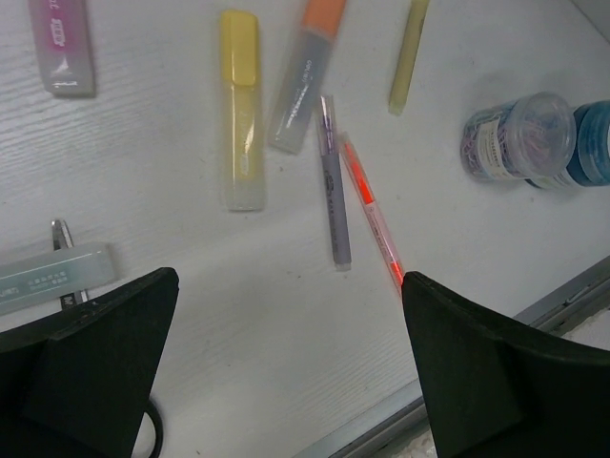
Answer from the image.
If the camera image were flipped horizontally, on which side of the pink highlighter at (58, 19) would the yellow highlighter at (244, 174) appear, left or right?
left
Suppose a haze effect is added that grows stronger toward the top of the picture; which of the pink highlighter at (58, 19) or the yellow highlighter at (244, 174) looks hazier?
the pink highlighter
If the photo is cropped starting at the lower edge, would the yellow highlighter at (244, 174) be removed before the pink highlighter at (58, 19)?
yes
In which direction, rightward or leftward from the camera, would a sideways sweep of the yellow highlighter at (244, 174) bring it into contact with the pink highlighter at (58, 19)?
leftward
